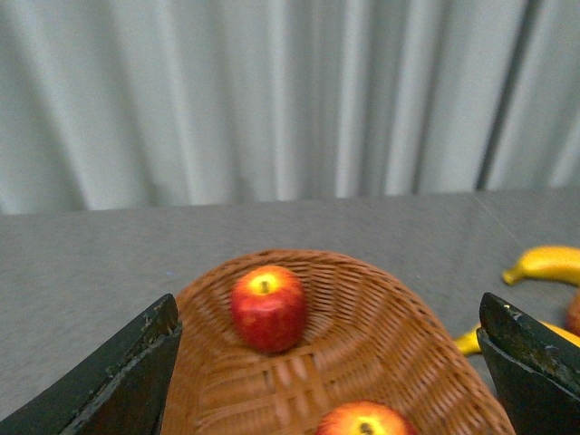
> left/right distance from the fingertips to the apple basket located at 373,344
69 millimeters to the right
> State the distance between the gripper fingertips and the banana located at 556,263.
approx. 436 millimeters
> How far forward, along the gripper's axis, is the apple basket located at 373,344 from the tips of the jaws?
approx. 154 millimeters
